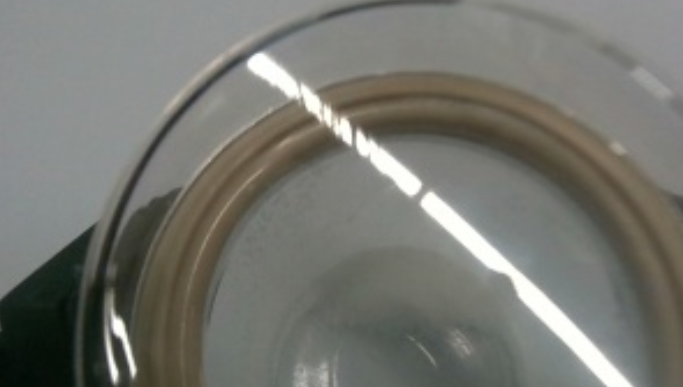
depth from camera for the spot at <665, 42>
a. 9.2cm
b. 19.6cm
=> b
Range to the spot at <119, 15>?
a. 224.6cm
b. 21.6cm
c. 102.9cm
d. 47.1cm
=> b
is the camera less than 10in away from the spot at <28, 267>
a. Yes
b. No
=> a
